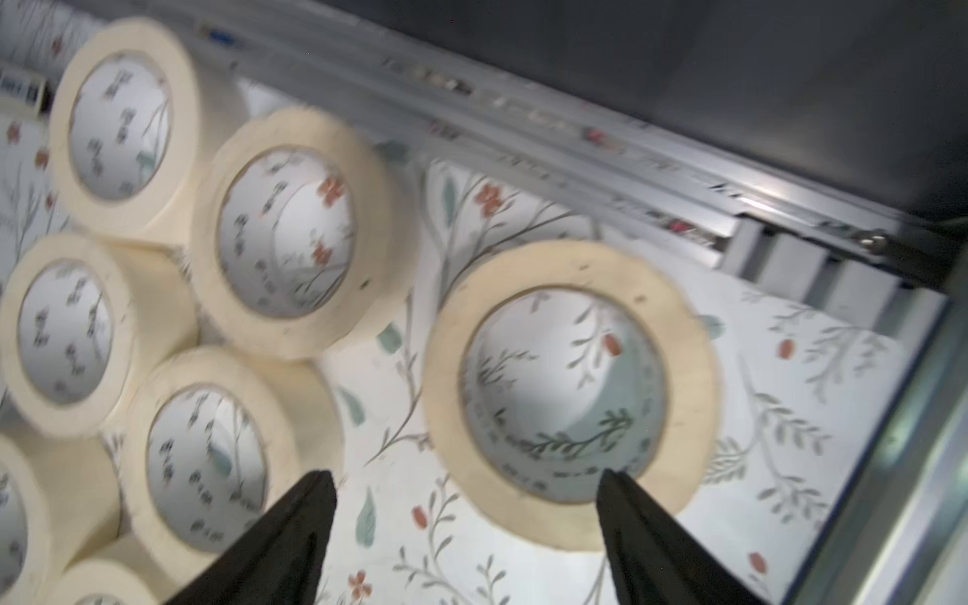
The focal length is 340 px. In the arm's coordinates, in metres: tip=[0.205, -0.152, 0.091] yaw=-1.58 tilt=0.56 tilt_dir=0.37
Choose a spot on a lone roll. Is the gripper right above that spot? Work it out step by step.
Lone roll: at (568, 395)
Going straight down, the gripper lands at: (509, 410)
Gap right in the image ≈ 0.031 m
Gap up in the image ≈ 0.009 m
Image right, in the arm's axes = (cos(yaw), sin(yaw)) = (cos(-1.58), sin(-1.58)) = (-0.009, -1.000)
Image up, in the arm's axes = (-sin(yaw), cos(yaw)) = (1.000, -0.009)
Move = gap right × image right + gap up × image up = 0.031 × (-0.009, -1.000) + 0.009 × (1.000, -0.009) = (0.009, -0.031) m
New position = tip + move = (0.205, -0.152) + (0.009, -0.031) = (0.214, -0.183) m
Distance to move = √(0.009² + (-0.031)²) = 0.032 m
Lined up (within 0.02 m)? 0.032 ≥ 0.02, so no
